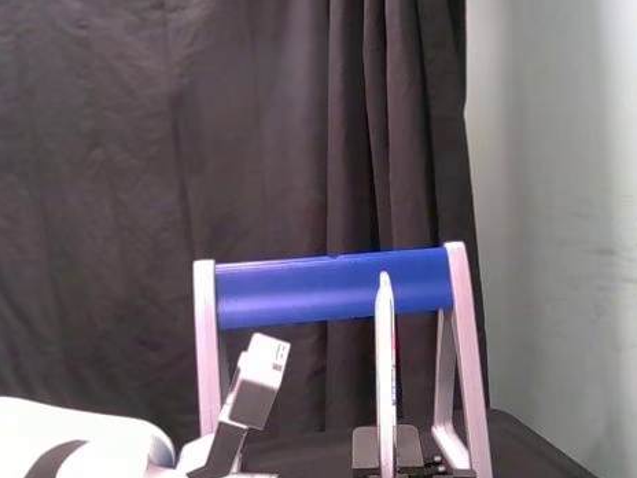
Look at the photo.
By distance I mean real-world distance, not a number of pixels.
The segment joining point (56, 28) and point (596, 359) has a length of 137.6 centimeters.
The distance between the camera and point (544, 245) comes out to 111.5 centimeters.
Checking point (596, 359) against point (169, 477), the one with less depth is point (169, 477).
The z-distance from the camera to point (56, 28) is 129.7 centimeters.
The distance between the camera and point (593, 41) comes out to 91.7 centimeters.
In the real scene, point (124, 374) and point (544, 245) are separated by 101.7 centimeters, point to point.
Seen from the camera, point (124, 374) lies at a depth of 132.5 centimeters.
